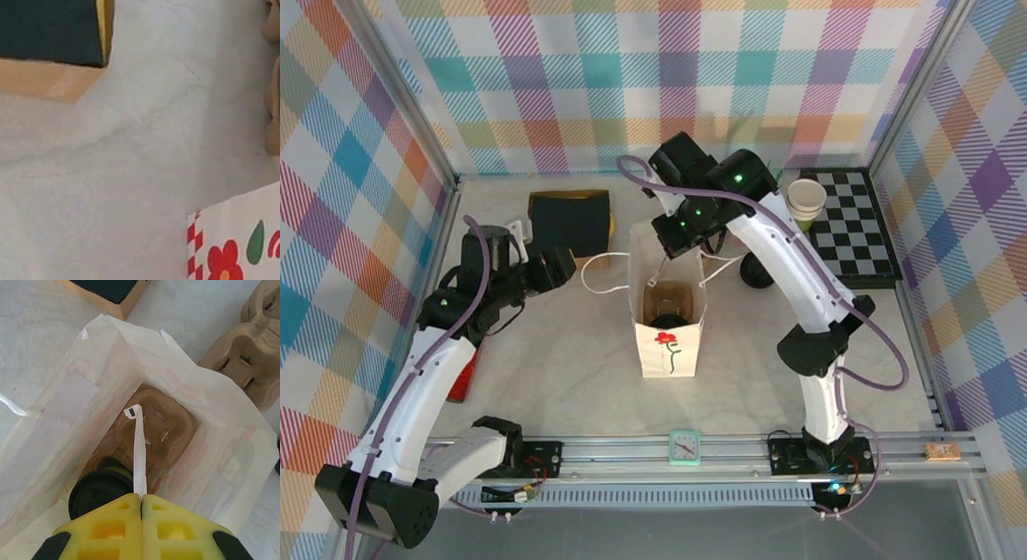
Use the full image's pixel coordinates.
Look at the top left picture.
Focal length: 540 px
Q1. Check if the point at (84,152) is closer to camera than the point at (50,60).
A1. Nope

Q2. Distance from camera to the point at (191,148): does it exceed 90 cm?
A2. Nope

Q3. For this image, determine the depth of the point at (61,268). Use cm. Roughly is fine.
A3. About 34 cm

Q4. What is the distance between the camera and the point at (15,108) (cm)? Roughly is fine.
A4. About 35 cm

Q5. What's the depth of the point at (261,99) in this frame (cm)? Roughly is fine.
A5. About 45 cm

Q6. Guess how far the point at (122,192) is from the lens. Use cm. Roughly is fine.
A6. About 37 cm

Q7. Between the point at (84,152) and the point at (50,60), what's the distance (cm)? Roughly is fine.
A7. About 8 cm

